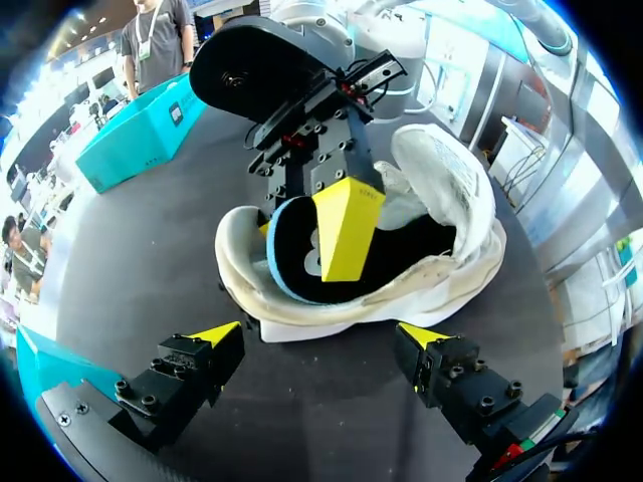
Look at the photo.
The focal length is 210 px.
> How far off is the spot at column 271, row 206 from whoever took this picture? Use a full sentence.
The estimated depth of the spot at column 271, row 206 from the camera is 5.5 in.
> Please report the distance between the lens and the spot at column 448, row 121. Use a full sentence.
The spot at column 448, row 121 is at a depth of 74.0 in.
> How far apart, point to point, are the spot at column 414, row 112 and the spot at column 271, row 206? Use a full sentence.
Going straight from the spot at column 414, row 112 to the spot at column 271, row 206 covers 19.7 in.
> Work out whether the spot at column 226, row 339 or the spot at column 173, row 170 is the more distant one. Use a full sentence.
In this photo, of the spot at column 226, row 339 and the spot at column 173, row 170, the more distant one is the spot at column 173, row 170.
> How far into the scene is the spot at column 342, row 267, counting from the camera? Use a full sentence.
In this image, the depth of the spot at column 342, row 267 is roughly 3.5 in.
